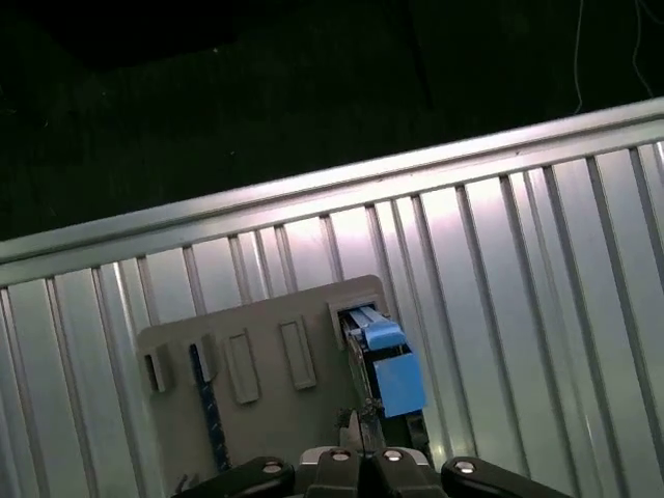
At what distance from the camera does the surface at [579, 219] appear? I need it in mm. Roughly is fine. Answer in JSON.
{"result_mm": 354}
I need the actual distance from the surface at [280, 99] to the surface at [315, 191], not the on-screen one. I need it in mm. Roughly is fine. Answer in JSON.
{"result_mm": 898}
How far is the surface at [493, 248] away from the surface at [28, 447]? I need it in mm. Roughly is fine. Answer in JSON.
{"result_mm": 424}
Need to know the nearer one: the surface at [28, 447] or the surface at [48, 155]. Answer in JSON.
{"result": "surface at [28, 447]"}
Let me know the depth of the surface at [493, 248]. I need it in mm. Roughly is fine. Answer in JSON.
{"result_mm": 352}
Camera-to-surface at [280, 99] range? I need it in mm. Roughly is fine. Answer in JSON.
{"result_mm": 1153}
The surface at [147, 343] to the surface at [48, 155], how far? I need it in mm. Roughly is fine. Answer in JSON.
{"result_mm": 1085}
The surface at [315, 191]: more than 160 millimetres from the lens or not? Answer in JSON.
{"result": true}
